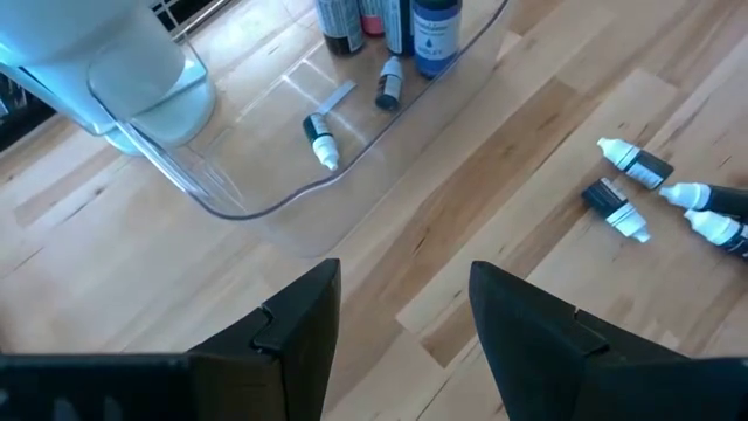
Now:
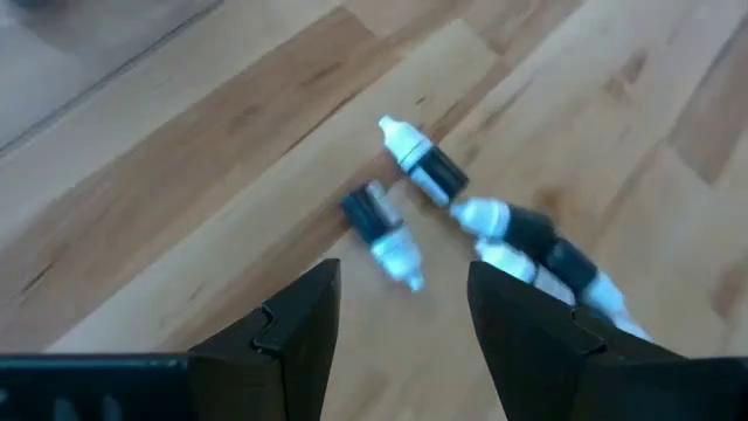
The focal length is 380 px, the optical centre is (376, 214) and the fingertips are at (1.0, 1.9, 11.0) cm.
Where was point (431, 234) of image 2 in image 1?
[647, 209]
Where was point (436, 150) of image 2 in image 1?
[643, 152]
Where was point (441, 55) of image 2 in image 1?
[630, 95]
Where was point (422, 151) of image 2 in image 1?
[634, 155]
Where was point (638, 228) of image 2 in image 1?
out of view
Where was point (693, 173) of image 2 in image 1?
out of view
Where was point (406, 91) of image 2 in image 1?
[609, 122]
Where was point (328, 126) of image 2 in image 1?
[561, 150]
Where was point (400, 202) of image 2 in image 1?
[623, 188]
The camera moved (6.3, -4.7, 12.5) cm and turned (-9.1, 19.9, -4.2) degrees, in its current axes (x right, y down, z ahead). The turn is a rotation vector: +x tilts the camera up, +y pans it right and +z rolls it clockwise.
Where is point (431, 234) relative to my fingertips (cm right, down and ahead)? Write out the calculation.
Same point in image 1: (647, 209)
Lens distortion: small
Corrected for the turn = (647, 209) rotated by (9.1, -19.9, 4.2) degrees = (485, 166)
Parallax in y = 166 − 234 = -68 px
Pixels from centre = 166 − 214 = -48 px
Depth = (focal length × move down − pixels from centre × move ahead) ÷ parallax = (380 × (-4.7) − (-48) × 12.5) ÷ (-68) = (-1786 − (-600)) ÷ (-68) = -1186 ÷ (-68) = 17.4 cm
Right of the camera = (x − centre x) × depth ÷ focal length = (431 − 376) × 17.4 ÷ 380 = 2.5 cm
Down from the camera = (y − centre y) × depth ÷ focal length = (234 − 214) × 17.4 ÷ 380 = 0.9 cm
From the fingertips = (right, down, depth) − fingertips = (2.5, 0.9, 17.4) − (1.0, 1.9, 11.0) = (1.5, -1.0, 6.4) cm
Between the fingers? no
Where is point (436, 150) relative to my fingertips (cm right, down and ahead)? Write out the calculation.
Same point in image 1: (643, 152)
Lens distortion: small
Corrected for the turn = (643, 152) rotated by (9.1, -19.9, 4.2) degrees = (489, 116)
Parallax in x = 489 − 436 = 53 px
Pixels from centre = 489 − 376 = 113 px
Depth = (focal length × move right − pixels from centre × move ahead) ÷ parallax = (380 × 6.3 − 113 × 12.5) ÷ 53 = (2394 − 1412.5) ÷ 53 = 981.5 ÷ 53 = 18.5 cm
Right of the camera = (x − centre x) × depth ÷ focal length = (436 − 376) × 18.5 ÷ 380 = 2.9 cm
Down from the camera = (y − centre y) × depth ÷ focal length = (150 − 214) × 18.5 ÷ 380 = -3.1 cm
From the fingertips = (right, down, depth) − fingertips = (2.9, -3.1, 18.5) − (1.0, 1.9, 11.0) = (1.9, -5.0, 7.5) cm
Between the fingers? no
